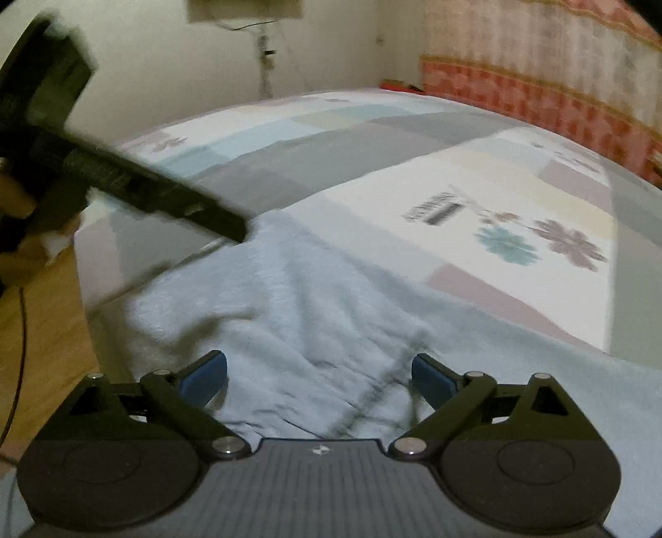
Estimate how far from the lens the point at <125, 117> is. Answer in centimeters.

111.5

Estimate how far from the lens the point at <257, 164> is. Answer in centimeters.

46.5

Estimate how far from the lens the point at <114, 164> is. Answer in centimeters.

10.4

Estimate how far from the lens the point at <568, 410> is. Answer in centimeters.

6.0

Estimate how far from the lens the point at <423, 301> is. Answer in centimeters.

20.4

